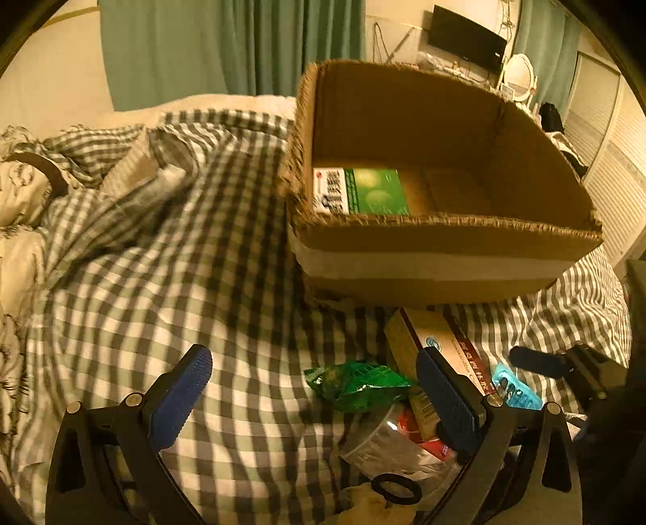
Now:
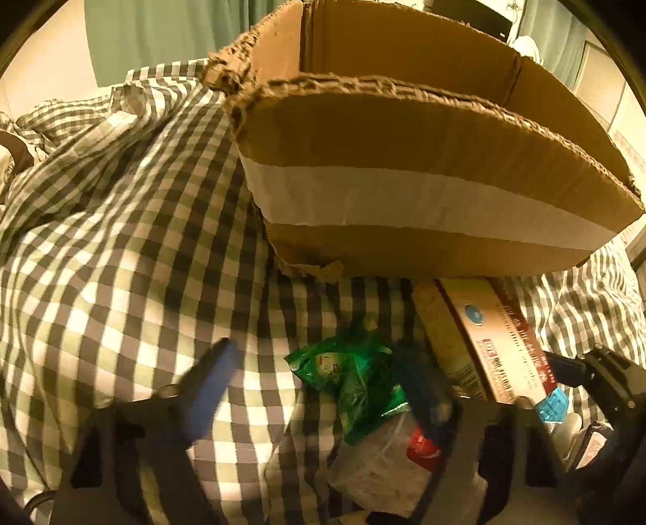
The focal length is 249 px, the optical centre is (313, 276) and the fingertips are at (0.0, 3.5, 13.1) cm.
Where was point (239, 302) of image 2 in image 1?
[275, 324]
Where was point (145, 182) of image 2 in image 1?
[193, 227]
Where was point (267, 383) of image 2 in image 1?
[296, 382]
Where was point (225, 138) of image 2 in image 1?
[255, 190]
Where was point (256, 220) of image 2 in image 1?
[288, 264]
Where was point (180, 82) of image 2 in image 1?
[209, 131]
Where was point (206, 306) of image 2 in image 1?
[253, 327]
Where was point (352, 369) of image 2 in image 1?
[351, 378]
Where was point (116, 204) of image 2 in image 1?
[170, 244]
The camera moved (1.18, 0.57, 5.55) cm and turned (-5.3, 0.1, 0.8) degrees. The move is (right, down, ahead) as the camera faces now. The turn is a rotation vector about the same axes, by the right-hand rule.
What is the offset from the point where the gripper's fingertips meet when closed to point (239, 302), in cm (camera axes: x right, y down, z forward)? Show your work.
Match in image 1: (275, 324)
Lens distortion: small
Without the rotation = (275, 324) rotated by (5.3, -0.1, -0.8) degrees = (276, 301)
Disparity in x = 276 - 239 = 37 px
Pixels from centre = 276 - 313 = -37 px
Depth = (focal length × move right - pixels from centre × move ahead) / disparity = (249 × 1.18 - (-37) × 5.55) / 37 = (293.82 - (-205.35)) / 37 = 499.17 / 37 = 13.5 cm
Right of the camera ≈ -4.2 cm
Down from the camera ≈ 1.5 cm
From the fingertips = (right, down, depth) - fingertips = (-4.2, 1.5, 13.5) - (0.0, 3.5, 13.1) = (-4.2, -2.0, 0.4) cm
Would closing now pinch that exact spot? maybe
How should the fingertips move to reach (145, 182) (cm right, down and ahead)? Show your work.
Match in image 1: (193, 227)
Lens distortion: too large to triangulate
Depth ≈ 13.2 cm
Right of the camera ≈ -11.5 cm
Down from the camera ≈ -6.4 cm
From the fingertips = (right, down, depth) - fingertips = (-11.5, -6.4, 13.2) - (0.0, 3.5, 13.1) = (-11.5, -9.9, 0.1) cm
Would closing now pinch that exact spot? no
